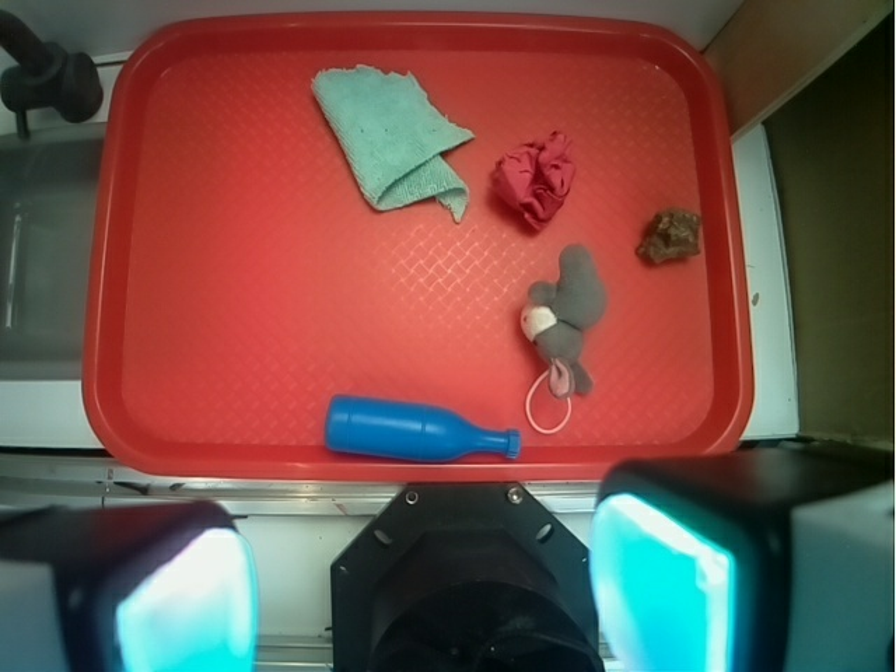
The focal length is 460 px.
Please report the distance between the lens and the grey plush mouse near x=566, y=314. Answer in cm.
About 27.0 cm

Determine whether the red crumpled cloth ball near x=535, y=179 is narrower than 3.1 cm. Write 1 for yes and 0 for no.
0

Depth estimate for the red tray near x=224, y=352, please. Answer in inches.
About 11.5 in

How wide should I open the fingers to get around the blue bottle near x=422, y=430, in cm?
About 3.2 cm

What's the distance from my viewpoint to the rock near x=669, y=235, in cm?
About 28.3 cm

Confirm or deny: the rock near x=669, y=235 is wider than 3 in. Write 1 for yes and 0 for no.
0

